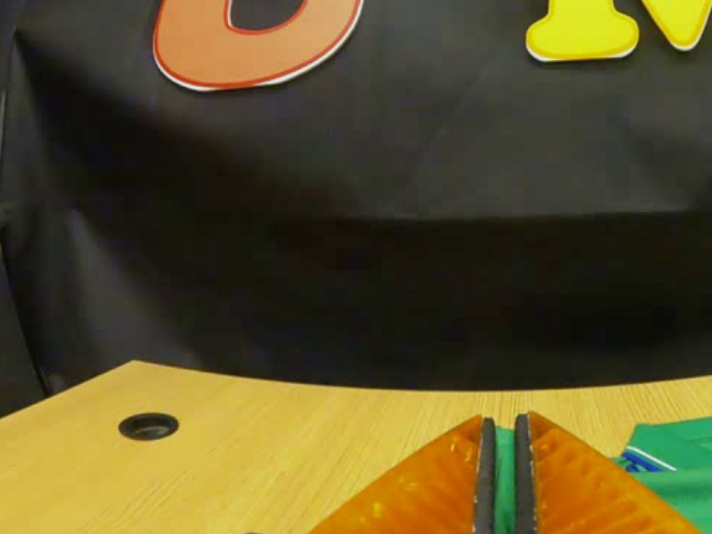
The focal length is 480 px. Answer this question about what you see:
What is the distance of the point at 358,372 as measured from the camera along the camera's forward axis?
508 millimetres

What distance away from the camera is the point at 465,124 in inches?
15.61

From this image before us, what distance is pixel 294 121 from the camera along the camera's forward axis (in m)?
0.453

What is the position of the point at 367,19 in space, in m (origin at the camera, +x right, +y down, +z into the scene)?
(-0.005, -0.276, 0.416)

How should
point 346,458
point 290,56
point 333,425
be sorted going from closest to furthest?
1. point 346,458
2. point 333,425
3. point 290,56

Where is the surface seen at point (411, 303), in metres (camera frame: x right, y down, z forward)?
(0.053, 0.041, 0.459)

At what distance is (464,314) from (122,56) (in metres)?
0.550

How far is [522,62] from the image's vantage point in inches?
14.47

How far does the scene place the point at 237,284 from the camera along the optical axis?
527 millimetres

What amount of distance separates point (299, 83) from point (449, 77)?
15.4 cm

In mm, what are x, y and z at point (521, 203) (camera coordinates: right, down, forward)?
(144, -62, 391)

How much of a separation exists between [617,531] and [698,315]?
15.31 inches

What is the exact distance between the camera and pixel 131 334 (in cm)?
61.5

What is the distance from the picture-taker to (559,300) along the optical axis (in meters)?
0.404

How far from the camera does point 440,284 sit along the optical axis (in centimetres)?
44.2

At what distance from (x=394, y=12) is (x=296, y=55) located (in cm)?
11.3

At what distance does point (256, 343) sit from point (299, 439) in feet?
0.637

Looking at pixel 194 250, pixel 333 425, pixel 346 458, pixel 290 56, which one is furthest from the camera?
pixel 194 250

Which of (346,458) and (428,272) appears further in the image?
(428,272)

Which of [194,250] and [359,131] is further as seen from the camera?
[194,250]

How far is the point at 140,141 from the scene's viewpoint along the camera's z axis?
0.523 m

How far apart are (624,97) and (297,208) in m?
0.335
